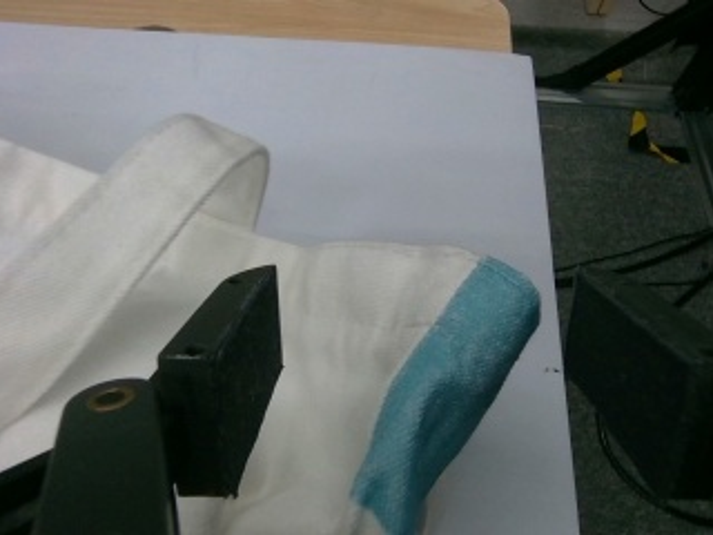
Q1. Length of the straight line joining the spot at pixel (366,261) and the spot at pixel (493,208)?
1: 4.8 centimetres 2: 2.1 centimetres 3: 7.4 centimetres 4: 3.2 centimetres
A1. 3: 7.4 centimetres

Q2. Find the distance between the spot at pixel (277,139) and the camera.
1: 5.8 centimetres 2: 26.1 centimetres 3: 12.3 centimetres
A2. 2: 26.1 centimetres

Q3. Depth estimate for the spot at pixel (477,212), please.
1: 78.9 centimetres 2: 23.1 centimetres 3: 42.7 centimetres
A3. 2: 23.1 centimetres

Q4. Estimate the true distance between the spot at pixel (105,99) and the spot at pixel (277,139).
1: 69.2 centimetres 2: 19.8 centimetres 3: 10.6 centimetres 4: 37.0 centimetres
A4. 3: 10.6 centimetres

